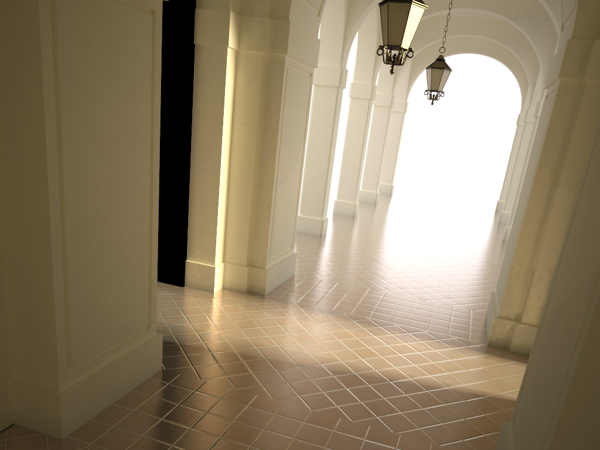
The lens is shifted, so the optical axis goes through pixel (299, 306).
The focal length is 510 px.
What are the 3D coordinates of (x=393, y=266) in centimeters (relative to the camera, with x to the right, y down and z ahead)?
(202, -86, 1110)

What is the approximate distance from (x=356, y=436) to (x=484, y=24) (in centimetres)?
1743

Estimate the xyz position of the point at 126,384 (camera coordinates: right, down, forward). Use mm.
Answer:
(-1712, 761, 5055)

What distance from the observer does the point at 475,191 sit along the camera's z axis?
98.9ft

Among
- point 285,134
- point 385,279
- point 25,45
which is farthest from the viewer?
point 385,279

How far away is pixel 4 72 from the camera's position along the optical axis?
11.5 ft

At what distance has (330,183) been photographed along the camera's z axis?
1309 cm

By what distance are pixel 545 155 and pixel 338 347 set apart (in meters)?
3.61

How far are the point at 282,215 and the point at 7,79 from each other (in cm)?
530

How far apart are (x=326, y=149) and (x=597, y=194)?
993cm

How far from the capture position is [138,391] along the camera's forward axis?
16.9ft

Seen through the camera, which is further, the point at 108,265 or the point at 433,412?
the point at 433,412

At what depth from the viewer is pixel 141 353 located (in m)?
5.20

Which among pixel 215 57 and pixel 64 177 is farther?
pixel 215 57

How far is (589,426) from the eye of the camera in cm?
295

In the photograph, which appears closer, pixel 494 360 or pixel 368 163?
pixel 494 360

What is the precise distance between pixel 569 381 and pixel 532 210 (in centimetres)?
450

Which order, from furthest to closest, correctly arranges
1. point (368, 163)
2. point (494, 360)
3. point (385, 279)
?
point (368, 163) → point (385, 279) → point (494, 360)

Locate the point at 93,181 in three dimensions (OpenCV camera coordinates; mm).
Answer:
(-1644, -999, 4085)

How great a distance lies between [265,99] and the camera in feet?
24.6

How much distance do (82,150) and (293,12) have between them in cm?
464

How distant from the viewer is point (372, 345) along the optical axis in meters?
6.92

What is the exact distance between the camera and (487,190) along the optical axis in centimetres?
3178
